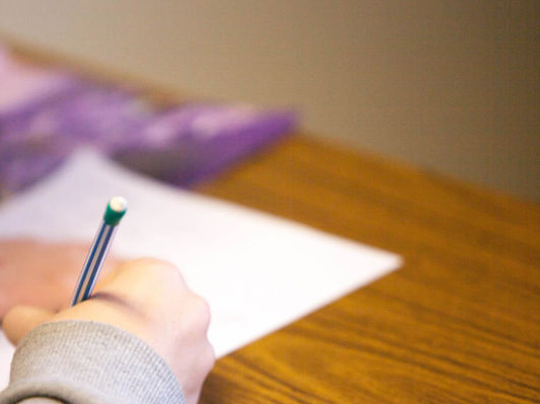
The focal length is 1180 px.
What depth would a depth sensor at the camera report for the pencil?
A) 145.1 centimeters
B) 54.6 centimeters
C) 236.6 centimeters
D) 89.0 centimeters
B)

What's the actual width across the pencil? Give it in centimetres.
0.8 centimeters

